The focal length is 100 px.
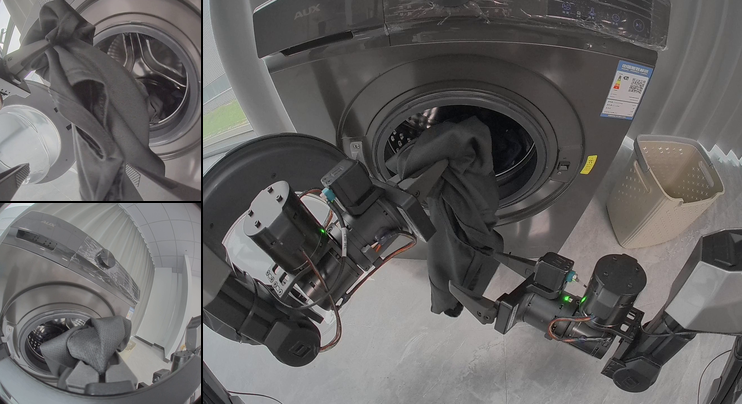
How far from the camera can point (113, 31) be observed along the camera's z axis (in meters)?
0.19

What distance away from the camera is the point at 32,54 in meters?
0.11

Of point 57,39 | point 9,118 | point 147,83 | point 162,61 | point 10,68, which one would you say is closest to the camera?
point 10,68

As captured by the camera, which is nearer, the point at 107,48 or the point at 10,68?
the point at 10,68

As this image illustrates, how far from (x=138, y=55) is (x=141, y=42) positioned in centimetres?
5.7

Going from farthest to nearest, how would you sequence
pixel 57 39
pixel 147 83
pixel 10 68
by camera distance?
pixel 147 83
pixel 57 39
pixel 10 68

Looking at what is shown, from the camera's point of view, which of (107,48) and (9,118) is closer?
(9,118)

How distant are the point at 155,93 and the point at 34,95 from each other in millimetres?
415

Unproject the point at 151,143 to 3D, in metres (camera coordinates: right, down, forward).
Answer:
(0.153, 0.118, 0.281)

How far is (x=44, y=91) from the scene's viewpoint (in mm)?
298

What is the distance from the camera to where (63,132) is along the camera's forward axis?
0.33 m

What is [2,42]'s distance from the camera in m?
1.49

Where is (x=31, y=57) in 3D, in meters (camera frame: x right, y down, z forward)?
(-0.084, -0.059, 0.108)

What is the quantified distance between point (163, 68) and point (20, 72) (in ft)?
1.66

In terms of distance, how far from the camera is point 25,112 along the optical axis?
27.5cm

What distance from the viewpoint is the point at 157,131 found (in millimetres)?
299

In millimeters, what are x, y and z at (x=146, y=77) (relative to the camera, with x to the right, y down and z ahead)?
(218, -108, 481)

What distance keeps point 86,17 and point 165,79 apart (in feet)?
1.34

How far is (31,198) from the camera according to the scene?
1.454 feet

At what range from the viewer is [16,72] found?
107mm

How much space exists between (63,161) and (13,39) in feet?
7.64

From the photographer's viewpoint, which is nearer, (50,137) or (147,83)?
(50,137)

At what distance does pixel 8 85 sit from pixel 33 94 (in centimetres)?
20.5
